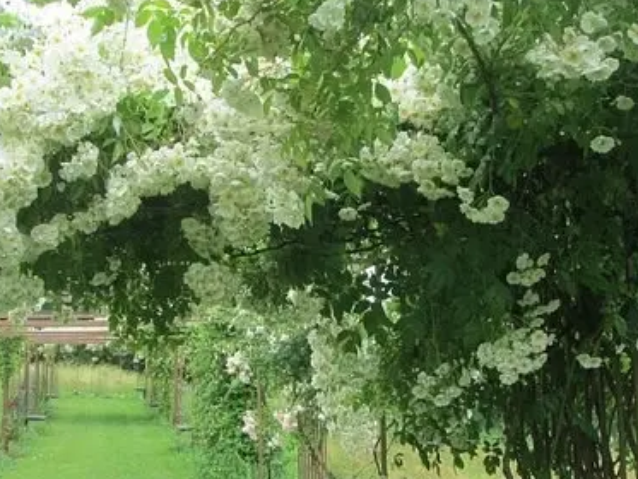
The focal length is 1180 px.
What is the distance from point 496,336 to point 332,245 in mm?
503

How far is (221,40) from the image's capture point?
7.06ft

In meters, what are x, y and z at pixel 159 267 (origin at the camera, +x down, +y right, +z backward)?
(0.08, -0.45, -3.32)

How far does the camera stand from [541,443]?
3.40 m

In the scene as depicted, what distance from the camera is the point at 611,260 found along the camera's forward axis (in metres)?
2.95

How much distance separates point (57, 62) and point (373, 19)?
0.81 meters

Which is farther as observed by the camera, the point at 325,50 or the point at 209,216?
the point at 209,216

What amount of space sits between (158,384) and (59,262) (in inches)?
705

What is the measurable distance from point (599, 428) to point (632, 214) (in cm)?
67

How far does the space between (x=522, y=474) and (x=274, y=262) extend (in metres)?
0.98

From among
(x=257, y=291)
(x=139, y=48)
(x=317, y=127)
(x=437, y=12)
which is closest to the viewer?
(x=437, y=12)

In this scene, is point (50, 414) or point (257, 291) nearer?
point (257, 291)

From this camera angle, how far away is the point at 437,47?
7.29 feet

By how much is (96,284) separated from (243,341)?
4.93 m

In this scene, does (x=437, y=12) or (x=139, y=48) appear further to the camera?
(x=139, y=48)

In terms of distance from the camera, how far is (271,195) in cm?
264

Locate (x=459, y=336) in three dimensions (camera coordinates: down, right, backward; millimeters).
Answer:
(258, 373, -3147)

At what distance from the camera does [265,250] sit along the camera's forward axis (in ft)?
10.5

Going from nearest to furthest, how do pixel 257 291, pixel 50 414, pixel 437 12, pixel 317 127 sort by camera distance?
1. pixel 437 12
2. pixel 317 127
3. pixel 257 291
4. pixel 50 414

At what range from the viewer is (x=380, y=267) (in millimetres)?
3316

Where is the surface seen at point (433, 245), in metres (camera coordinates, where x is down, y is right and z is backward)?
(0.02, 0.29, -3.01)

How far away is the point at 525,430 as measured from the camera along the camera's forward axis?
11.6 ft

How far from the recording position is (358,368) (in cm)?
390
